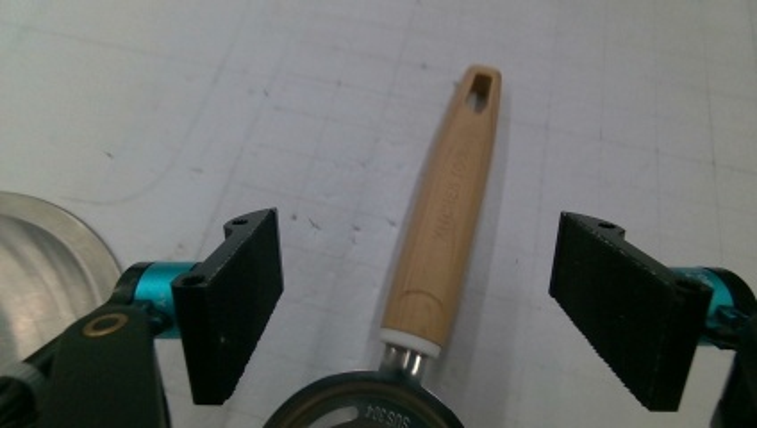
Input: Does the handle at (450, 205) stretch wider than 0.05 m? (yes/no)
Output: no
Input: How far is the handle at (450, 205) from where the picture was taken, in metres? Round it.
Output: 0.14 m
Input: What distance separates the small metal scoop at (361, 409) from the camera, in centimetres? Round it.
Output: 12 cm
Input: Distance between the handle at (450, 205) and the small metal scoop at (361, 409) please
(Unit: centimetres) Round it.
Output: 7 cm
